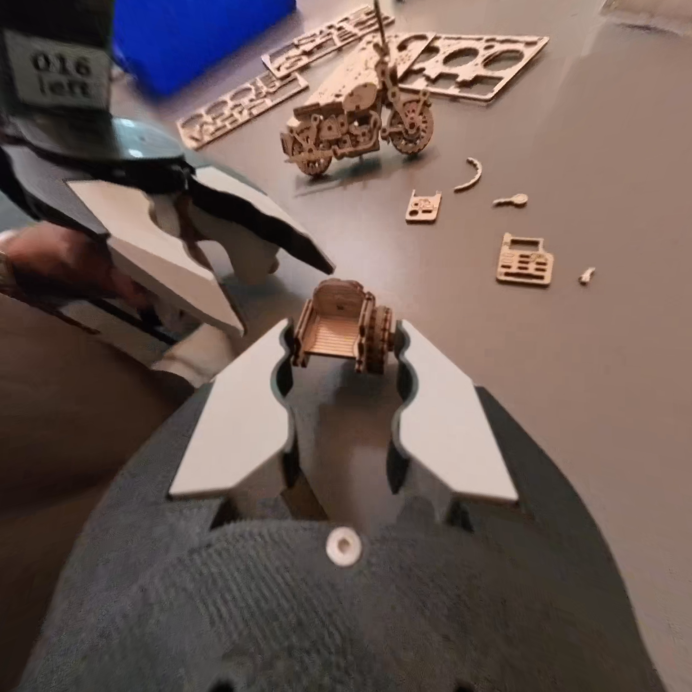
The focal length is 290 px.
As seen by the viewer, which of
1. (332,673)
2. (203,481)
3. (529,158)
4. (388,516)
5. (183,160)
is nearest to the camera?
(332,673)

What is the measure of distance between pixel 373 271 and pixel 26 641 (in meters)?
0.228

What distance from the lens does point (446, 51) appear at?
29.7 cm

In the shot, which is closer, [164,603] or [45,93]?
[164,603]

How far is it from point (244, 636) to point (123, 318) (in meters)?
0.991

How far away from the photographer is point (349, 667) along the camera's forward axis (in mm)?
38

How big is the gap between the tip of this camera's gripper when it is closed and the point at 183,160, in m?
0.140

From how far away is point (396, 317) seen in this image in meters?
0.184

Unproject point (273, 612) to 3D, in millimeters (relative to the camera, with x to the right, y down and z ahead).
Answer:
(-11, 39, 43)

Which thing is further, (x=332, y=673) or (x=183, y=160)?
(x=183, y=160)

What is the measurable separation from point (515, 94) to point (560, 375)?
0.256 metres

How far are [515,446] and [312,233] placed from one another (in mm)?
214

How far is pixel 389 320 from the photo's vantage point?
0.138 m

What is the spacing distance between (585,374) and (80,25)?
28.8 centimetres

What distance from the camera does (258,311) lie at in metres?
0.215

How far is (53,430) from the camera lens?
0.138 metres

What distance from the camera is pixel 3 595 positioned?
0.337 ft

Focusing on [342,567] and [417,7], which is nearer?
[342,567]

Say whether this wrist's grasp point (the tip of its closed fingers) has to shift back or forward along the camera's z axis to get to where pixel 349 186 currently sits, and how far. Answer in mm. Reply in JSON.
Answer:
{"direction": "forward", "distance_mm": 98}

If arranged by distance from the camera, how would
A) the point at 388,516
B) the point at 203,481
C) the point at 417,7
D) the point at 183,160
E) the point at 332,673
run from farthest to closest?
the point at 417,7 > the point at 183,160 > the point at 388,516 > the point at 203,481 > the point at 332,673

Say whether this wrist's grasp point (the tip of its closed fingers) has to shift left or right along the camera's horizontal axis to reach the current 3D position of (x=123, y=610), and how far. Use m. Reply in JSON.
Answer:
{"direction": "left", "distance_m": 0.033}

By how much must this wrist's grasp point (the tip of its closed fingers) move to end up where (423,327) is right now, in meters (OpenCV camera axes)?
(0.047, 0.003, 0.023)

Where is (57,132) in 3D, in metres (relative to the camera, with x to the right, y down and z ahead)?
(-0.141, -0.104, 0.142)

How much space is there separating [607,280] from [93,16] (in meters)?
0.286

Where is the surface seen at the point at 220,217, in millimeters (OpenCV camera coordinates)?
(-77, -79, 178)

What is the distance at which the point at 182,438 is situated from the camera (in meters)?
0.073

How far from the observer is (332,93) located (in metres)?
0.318
